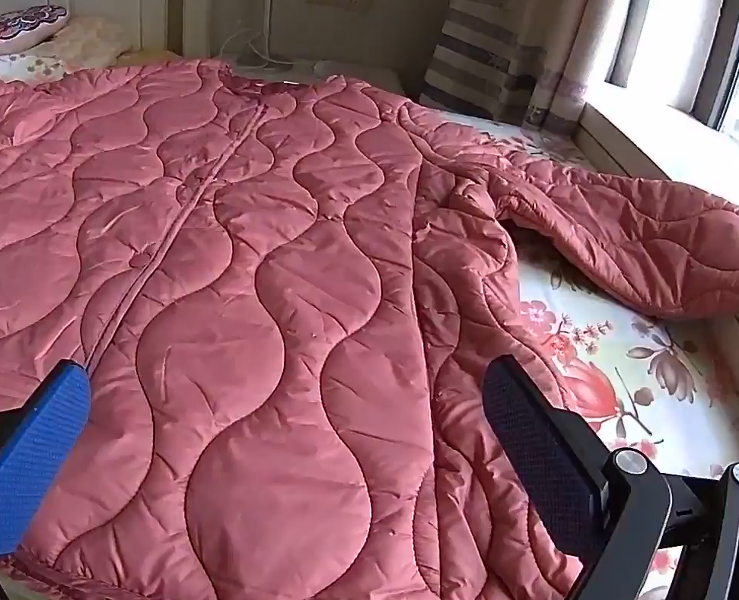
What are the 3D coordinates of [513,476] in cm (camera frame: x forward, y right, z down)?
(21.2, 7.2, 8.7)

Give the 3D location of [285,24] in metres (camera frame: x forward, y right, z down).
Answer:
(1.119, -0.211, -0.753)

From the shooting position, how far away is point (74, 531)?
15.0 centimetres

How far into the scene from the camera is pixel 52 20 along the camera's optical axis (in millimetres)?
829

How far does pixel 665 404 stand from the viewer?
0.948 feet

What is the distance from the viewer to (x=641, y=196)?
0.424 metres

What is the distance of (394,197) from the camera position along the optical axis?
0.364 m

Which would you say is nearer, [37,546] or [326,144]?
[37,546]

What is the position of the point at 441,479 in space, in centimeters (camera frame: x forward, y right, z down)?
(21.4, 3.6, 8.6)

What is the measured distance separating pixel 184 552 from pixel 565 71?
0.717 meters

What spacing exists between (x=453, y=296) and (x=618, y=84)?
763 mm

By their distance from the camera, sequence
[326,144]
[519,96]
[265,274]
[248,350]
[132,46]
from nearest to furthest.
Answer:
[248,350] < [265,274] < [326,144] < [519,96] < [132,46]

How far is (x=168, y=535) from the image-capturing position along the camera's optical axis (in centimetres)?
16.2

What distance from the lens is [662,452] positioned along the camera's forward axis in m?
0.257

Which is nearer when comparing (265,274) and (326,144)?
(265,274)

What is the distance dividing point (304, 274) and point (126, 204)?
143 mm

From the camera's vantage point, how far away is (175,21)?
1.061m

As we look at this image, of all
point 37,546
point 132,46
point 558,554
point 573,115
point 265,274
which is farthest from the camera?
point 132,46

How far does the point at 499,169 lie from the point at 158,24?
1.146m

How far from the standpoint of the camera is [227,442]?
0.650 feet

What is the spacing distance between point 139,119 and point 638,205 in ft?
1.696

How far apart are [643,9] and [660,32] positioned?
0.058m

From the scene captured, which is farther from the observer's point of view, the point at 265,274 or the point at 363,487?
the point at 265,274
